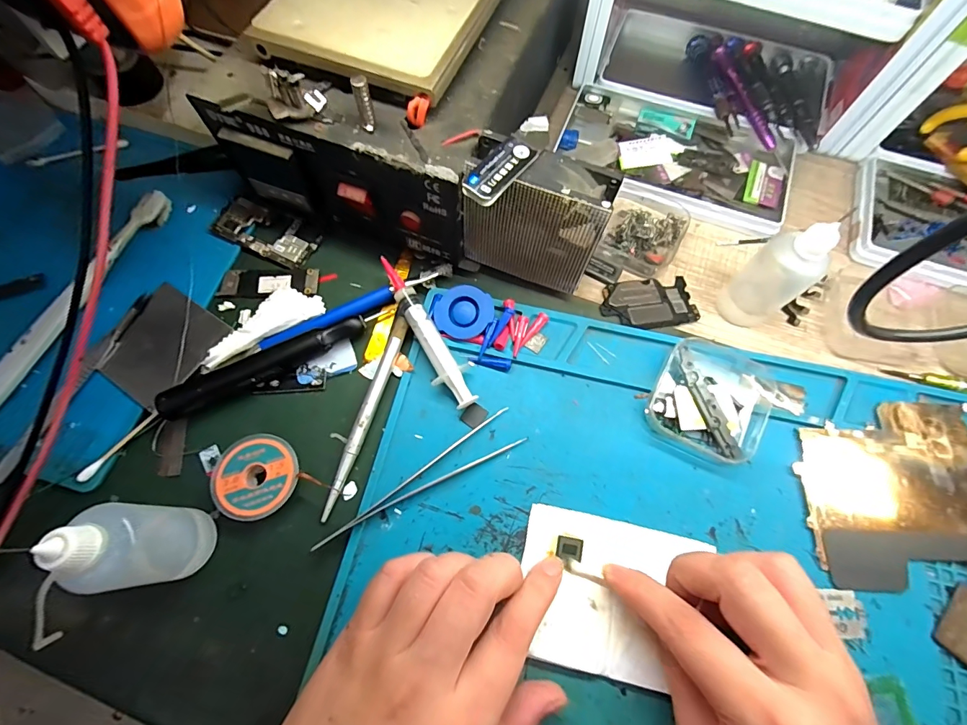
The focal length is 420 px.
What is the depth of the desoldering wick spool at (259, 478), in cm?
23.9
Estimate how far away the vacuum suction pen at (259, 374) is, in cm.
25.9
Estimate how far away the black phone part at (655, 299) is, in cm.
28.8
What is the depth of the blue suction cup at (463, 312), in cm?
27.2
